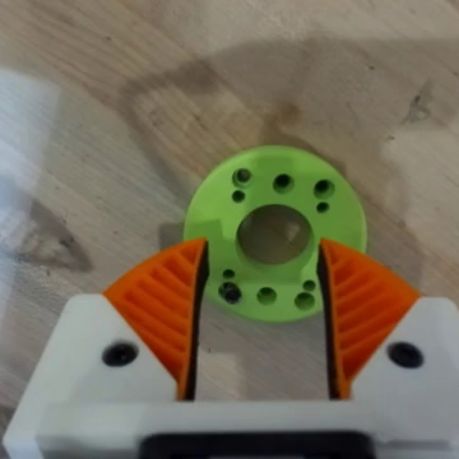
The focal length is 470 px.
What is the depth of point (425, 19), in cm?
21.3
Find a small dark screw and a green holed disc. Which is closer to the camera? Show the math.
Small dark screw: at (406, 356), depth ≈ 11.5 cm
Green holed disc: at (270, 179), depth ≈ 22.2 cm
Depths: 11.5 < 22.2
Closer: small dark screw
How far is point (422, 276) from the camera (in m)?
0.252
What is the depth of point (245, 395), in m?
0.278
